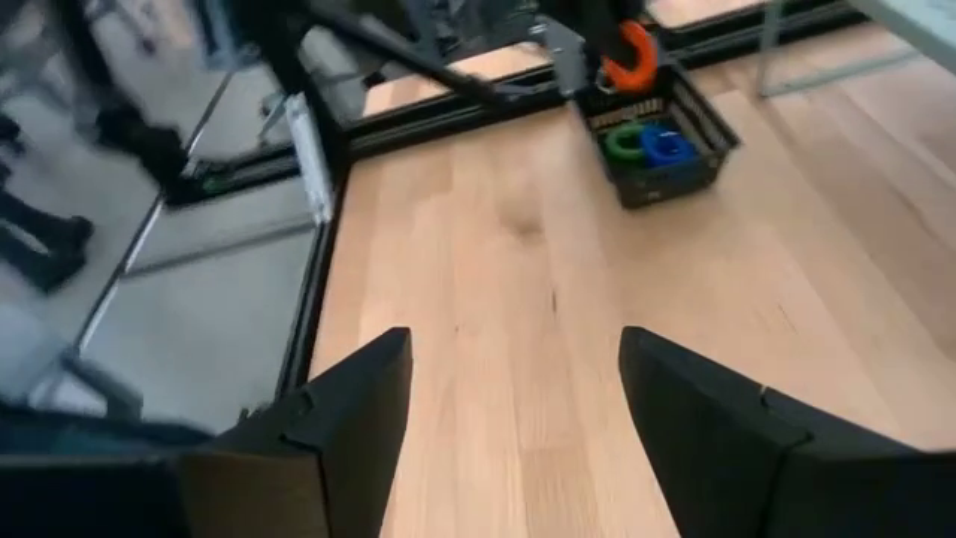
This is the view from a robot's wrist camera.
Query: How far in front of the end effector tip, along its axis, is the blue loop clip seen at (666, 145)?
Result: Around 15.7 inches.
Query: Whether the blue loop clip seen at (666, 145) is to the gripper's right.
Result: Yes.
